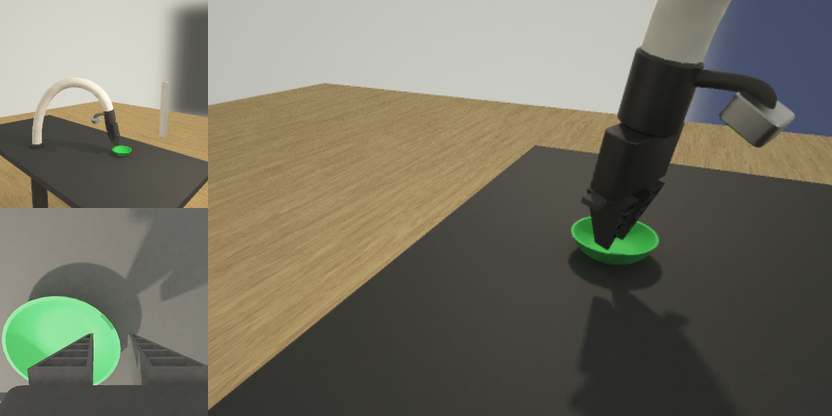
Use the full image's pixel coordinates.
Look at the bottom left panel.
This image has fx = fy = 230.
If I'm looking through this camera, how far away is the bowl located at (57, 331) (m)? 0.211 m
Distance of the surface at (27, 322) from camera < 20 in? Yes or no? yes
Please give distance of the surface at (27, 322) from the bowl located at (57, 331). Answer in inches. 1.1 in
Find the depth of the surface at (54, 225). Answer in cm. 17.0 cm
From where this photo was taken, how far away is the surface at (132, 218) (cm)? 16.7 cm
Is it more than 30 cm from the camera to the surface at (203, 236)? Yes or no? no
